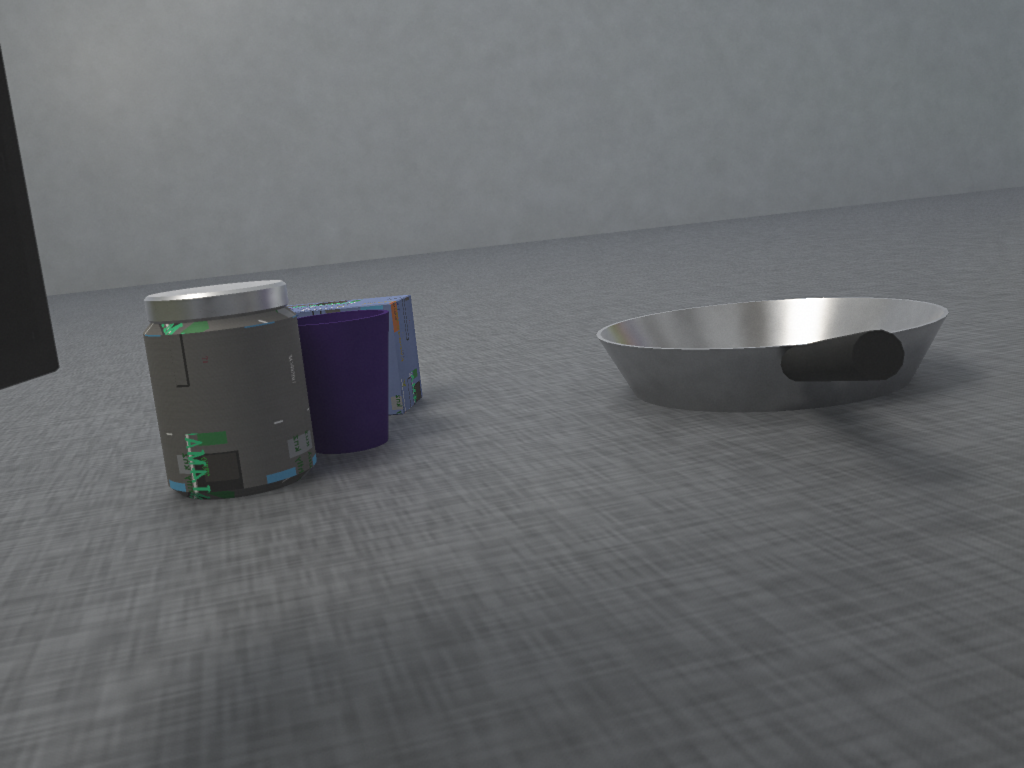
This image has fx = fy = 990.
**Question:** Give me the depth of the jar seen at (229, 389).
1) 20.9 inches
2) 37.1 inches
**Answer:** 1

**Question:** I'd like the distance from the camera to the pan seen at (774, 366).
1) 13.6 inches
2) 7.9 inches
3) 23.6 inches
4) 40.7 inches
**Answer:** 3

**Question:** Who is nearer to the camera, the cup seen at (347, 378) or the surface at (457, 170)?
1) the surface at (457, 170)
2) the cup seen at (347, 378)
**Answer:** 2

